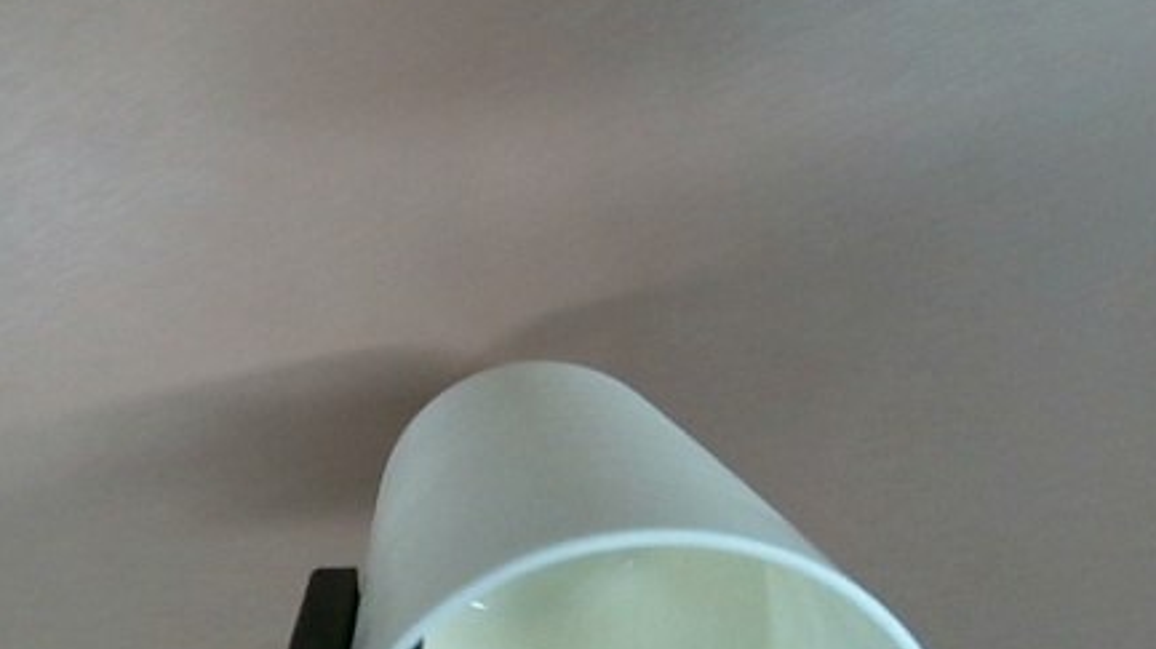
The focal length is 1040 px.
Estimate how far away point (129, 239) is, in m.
0.217
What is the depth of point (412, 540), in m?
0.140
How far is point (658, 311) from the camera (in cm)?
22.9
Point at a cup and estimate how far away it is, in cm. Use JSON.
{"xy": [607, 610], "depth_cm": 20.2}
